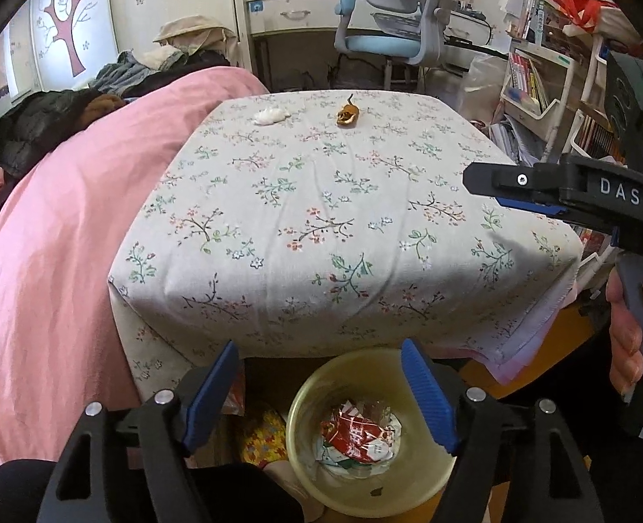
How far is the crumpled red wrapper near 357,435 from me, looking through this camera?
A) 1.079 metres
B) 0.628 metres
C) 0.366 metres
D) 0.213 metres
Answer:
C
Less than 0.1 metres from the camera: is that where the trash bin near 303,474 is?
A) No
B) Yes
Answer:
A
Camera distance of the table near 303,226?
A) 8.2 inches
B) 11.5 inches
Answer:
A
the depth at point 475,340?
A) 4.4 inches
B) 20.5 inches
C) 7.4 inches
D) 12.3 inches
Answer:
D
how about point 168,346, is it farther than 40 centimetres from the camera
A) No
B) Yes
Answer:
A
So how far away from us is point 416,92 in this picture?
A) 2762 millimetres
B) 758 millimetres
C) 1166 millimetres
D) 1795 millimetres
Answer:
C
